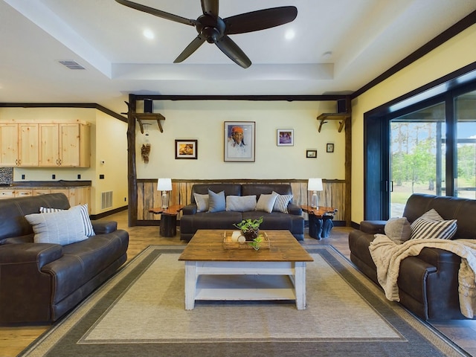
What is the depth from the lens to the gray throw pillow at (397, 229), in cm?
229.9
